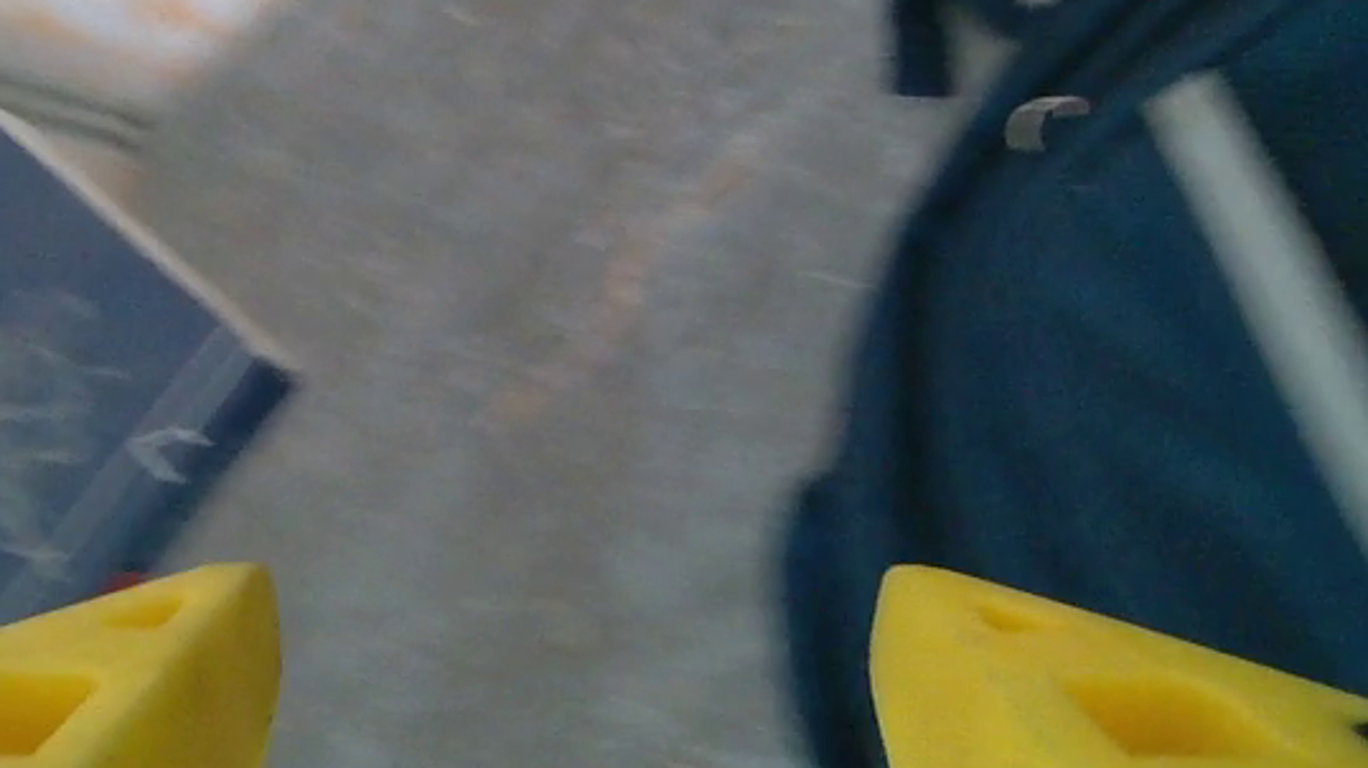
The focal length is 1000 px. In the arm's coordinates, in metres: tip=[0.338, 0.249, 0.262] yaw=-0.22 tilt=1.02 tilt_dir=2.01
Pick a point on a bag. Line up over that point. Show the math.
Bag: pixel (1099, 403)
Spot straight below the gripper: (1091, 569)
Offset right in the picture ≈ 0.010 m
Offset up in the picture ≈ 0.030 m
Picture right, in the arm's axes = (cos(yaw), sin(yaw)) = (cos(-0.22), sin(-0.22)) = (0.976, -0.218)
Picture up, in the arm's axes = (-sin(yaw), cos(yaw)) = (0.218, 0.976)
Move = offset right · picture right + offset up · picture up = 0.010 · (0.976, -0.218) + 0.030 · (0.218, 0.976) = (0.016, 0.027) m
Target = tip + move = (0.338, 0.249) + (0.016, 0.027) = (0.354, 0.276) m
Distance to move = √(0.016² + 0.027²) = 0.031 m
Lined up to begin with (within 0.02 m)? 0.031 ≥ 0.02, so no
